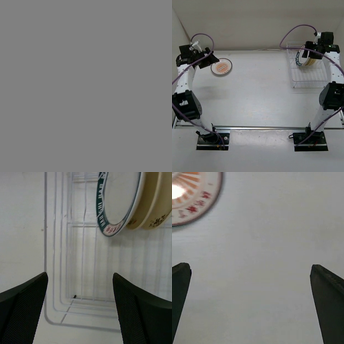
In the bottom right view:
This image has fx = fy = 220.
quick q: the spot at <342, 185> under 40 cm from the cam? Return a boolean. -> false
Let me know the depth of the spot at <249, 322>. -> Roughly 41.1 cm from the viewpoint.
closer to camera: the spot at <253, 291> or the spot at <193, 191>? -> The closer one is the spot at <193, 191>.
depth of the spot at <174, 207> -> That's 32.6 cm.
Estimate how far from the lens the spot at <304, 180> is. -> 46.6 cm from the camera.
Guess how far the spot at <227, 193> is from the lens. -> The depth is 37.3 cm.
